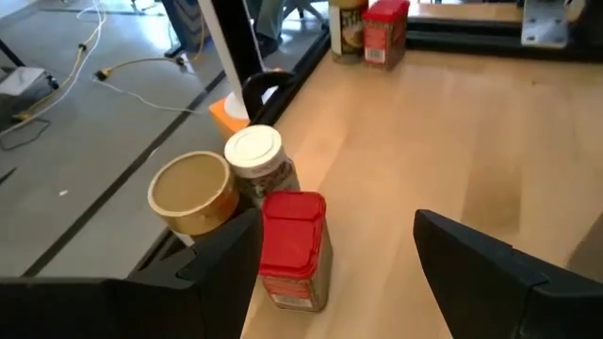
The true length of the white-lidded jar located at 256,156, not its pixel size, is 5.4 centimetres.
